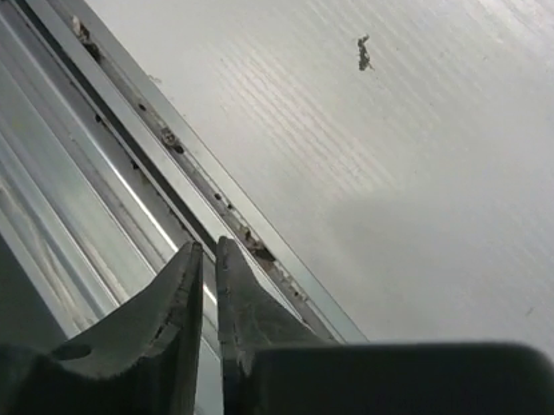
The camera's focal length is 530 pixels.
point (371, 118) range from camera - 18.7 cm
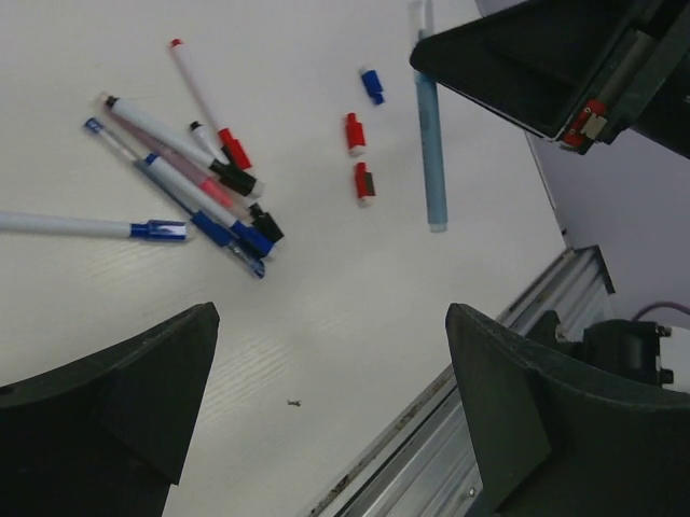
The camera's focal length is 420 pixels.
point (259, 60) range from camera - 35.0 cm
